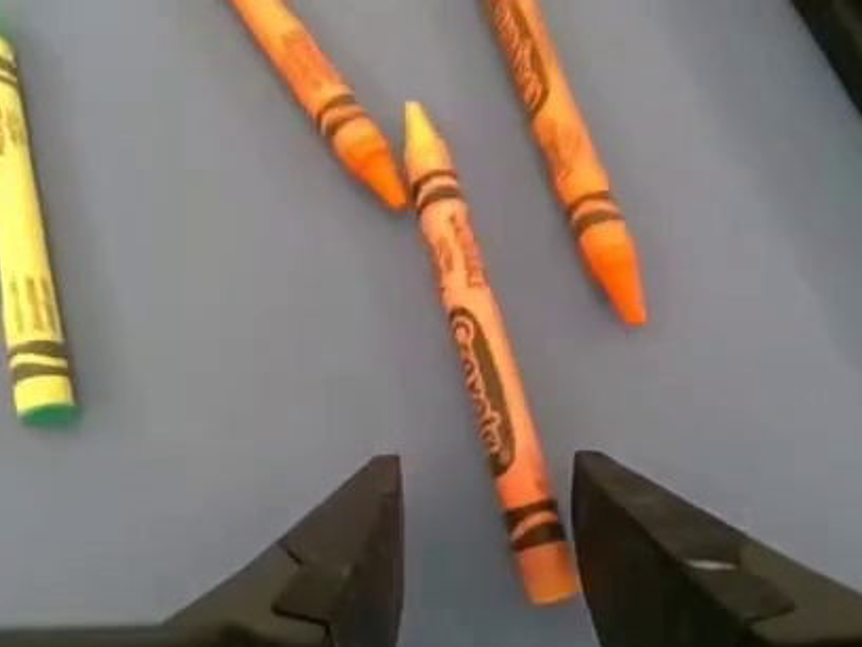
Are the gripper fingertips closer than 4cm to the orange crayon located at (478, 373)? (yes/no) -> Yes
